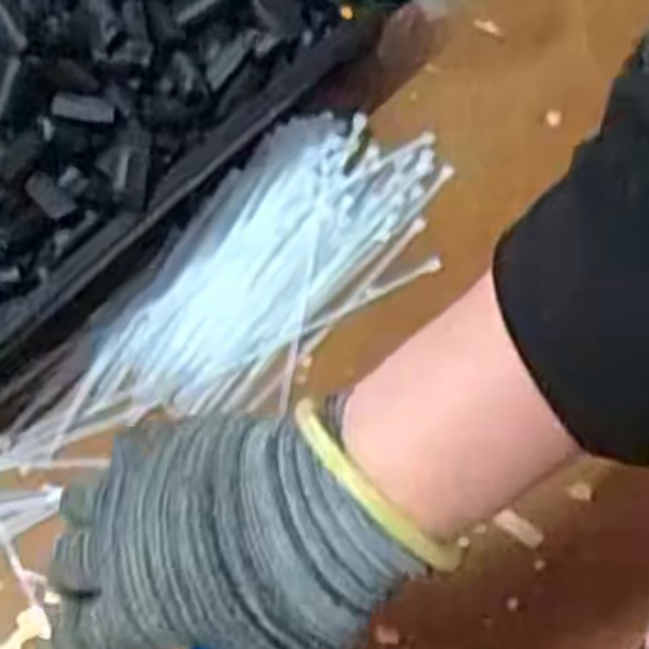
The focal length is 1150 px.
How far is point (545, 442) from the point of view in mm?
346

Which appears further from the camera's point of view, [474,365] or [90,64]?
[90,64]

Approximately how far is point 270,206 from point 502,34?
19.3 cm

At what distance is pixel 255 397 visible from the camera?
22.79 inches

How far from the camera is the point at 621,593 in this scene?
0.555m

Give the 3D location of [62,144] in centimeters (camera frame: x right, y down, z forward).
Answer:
(-12.8, -8.8, 55.5)

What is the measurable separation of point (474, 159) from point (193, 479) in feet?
1.108

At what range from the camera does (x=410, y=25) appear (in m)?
0.683

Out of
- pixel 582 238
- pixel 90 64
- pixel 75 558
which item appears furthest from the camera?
pixel 90 64

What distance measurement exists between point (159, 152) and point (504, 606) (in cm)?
27.4

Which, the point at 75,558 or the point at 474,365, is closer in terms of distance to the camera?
the point at 474,365

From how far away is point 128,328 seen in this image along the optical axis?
581 mm

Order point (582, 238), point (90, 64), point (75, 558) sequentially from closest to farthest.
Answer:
point (582, 238) → point (75, 558) → point (90, 64)

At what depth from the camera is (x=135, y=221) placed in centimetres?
54.8

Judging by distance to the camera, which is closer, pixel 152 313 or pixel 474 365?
pixel 474 365

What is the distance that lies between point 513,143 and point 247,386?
214mm

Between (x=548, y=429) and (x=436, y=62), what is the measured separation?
1.242 feet

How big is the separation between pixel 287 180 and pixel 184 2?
10.8 cm

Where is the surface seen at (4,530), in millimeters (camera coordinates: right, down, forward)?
(-153, 99, 540)

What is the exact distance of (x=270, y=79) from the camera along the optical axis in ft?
1.923

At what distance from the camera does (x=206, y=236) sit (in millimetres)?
603

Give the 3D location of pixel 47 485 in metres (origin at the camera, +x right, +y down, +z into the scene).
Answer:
(-0.134, 0.078, 0.549)

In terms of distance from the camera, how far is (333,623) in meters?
0.360
